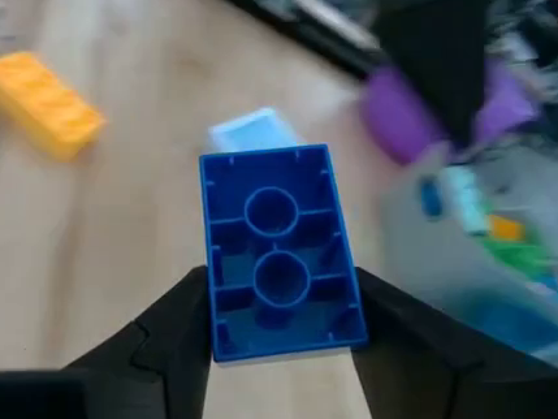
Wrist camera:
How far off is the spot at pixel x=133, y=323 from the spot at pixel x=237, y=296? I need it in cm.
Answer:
2.5 centimetres
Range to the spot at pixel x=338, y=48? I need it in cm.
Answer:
57.7 centimetres
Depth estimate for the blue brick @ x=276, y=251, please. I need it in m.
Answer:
0.093 metres
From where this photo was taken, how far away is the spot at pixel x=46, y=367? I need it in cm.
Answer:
17.8 centimetres
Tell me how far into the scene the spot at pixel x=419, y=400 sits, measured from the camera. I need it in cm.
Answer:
7.0 centimetres
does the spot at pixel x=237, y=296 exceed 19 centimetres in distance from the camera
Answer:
No
